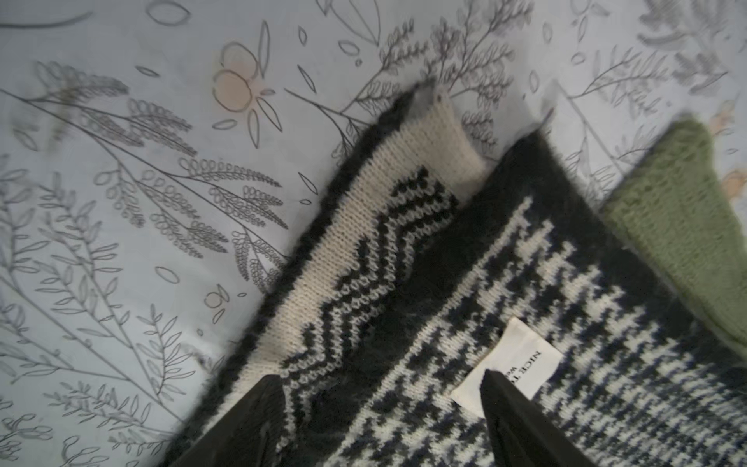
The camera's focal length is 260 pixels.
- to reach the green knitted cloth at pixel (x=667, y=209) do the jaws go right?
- yes
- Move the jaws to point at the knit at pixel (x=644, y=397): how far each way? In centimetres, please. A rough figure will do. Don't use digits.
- fifteen centimetres right; five centimetres down
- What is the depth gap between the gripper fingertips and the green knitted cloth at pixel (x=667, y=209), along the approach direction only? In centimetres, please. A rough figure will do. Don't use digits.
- six centimetres
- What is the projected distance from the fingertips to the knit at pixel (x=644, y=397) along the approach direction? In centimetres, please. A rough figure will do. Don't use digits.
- three centimetres
